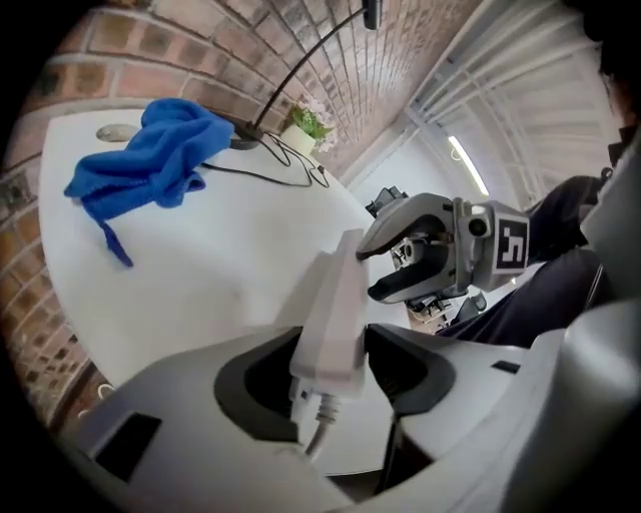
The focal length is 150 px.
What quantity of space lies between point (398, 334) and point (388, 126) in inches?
149.31

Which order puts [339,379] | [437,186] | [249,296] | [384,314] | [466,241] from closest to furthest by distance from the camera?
[339,379]
[249,296]
[466,241]
[384,314]
[437,186]

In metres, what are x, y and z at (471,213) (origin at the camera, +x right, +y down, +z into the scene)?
(0.134, -0.035, 0.114)

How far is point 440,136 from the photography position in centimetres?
219.9

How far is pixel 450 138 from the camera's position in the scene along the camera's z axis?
1.71 meters

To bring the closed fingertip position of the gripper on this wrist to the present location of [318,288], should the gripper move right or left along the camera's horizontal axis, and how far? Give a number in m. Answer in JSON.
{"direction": "left", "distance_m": 0.023}

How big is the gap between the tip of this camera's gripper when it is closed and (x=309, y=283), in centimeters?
5.5

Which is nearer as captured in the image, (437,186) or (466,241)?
(466,241)

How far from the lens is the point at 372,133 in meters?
1.98

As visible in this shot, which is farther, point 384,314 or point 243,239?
point 384,314

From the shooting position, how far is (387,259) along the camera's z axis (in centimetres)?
41.9

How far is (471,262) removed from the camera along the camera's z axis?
124mm

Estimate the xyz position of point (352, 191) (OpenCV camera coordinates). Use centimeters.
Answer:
(44.5, -138.5, 345.9)

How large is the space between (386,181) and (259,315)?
12.557ft

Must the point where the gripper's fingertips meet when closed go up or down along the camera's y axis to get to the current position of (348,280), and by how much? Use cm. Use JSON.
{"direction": "up", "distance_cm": 3.1}

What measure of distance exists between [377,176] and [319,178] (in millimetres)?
3317

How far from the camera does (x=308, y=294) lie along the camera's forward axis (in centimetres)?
13.9

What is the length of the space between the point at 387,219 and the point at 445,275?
0.09 meters

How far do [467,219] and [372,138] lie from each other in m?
3.07

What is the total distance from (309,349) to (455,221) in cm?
16.1

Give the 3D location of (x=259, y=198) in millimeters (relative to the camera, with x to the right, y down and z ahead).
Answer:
(-93, -65, 175)

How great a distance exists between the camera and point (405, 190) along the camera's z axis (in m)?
3.35

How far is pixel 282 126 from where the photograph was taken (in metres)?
0.46

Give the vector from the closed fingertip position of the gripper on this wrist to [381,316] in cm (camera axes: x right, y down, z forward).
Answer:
(6.0, 4.2, 9.1)

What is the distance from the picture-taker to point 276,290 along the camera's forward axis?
11.7cm

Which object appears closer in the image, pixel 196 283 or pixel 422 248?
pixel 196 283

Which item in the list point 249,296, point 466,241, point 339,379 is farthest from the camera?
point 466,241
